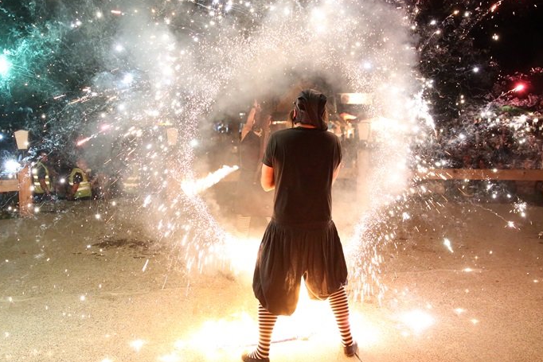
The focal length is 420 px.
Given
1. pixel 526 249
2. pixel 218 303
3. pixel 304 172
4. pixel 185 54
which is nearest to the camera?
pixel 304 172

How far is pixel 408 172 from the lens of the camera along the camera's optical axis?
9900mm

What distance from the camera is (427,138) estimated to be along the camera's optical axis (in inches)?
479

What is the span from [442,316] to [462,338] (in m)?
0.38

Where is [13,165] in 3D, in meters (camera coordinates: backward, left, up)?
(-9.52, 6.20, 0.36)

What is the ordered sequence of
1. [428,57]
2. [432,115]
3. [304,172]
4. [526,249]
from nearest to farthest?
[304,172], [526,249], [428,57], [432,115]

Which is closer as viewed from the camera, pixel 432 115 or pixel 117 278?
pixel 117 278

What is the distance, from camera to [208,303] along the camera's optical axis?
3.81m

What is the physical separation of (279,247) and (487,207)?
7142 mm

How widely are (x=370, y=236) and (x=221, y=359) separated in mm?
3680

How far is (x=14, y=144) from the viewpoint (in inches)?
424

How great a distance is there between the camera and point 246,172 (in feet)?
18.5

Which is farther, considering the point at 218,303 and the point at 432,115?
the point at 432,115

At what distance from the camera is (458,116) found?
12.1m

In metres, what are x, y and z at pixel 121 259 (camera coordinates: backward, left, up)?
(-4.99, 1.83, -0.95)

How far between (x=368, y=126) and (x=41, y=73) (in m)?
10.5

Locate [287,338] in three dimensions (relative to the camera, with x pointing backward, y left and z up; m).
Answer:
(-3.23, -0.11, -1.17)

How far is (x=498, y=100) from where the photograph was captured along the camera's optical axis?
42.6 ft

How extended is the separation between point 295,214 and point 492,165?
9.54 meters

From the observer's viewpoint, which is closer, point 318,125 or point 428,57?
point 318,125

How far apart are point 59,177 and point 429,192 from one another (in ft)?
26.6

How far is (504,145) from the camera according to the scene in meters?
11.6

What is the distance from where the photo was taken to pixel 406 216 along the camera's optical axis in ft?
24.8
